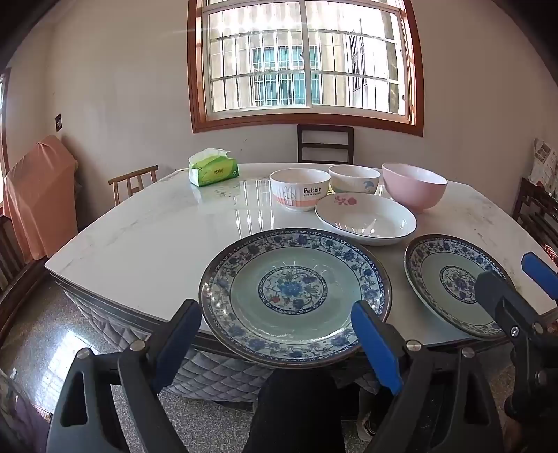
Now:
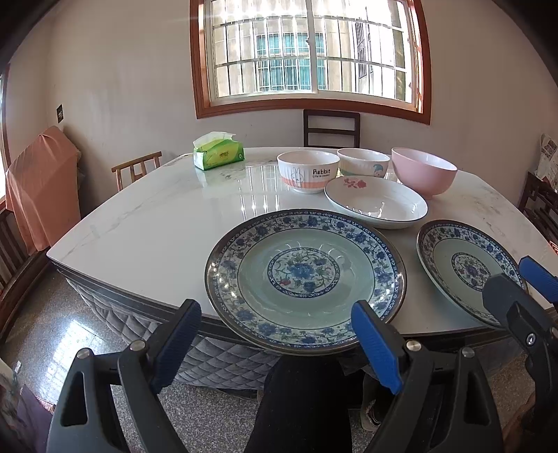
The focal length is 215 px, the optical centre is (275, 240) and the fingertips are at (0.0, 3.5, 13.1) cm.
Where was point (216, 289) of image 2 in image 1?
[210, 306]
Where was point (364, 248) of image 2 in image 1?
[352, 266]
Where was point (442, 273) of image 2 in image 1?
[429, 287]
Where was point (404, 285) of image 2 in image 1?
[389, 302]
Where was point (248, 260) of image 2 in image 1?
[240, 279]
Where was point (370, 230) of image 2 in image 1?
[358, 248]
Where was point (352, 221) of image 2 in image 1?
[340, 239]
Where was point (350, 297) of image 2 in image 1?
[336, 315]
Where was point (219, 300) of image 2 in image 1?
[212, 317]
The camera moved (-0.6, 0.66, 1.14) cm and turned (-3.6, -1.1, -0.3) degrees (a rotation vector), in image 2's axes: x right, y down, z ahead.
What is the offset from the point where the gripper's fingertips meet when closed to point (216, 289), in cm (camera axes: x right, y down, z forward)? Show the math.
Match in image 1: (210, 306)
Lens distortion: small
Without the rotation = (210, 306) rotated by (3.6, 1.1, 0.3) degrees = (215, 291)
Shift in y = 291 − 289 = 2 px, too small to triangulate
Depth ≈ 18.3 cm
Right of the camera ≈ -5.2 cm
Down from the camera ≈ 4.3 cm
Offset = (right, down, depth) − fingertips = (-5.2, 4.3, 18.3) − (0.0, 3.5, 13.1) = (-5.2, 0.8, 5.2) cm
Between the fingers? no
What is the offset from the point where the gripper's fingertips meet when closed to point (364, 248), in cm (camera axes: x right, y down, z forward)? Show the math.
Match in image 1: (352, 266)
Lens distortion: small
Without the rotation = (352, 266) rotated by (3.6, 1.1, 0.3) degrees = (356, 253)
Shift in x = 356 − 364 = -8 px, too small to triangulate
Depth ≈ 23.0 cm
Right of the camera ≈ 10.2 cm
Down from the camera ≈ 0.9 cm
Offset = (right, down, depth) − fingertips = (10.2, 0.9, 23.0) − (0.0, 3.5, 13.1) = (10.2, -2.6, 9.9) cm
Between the fingers? no
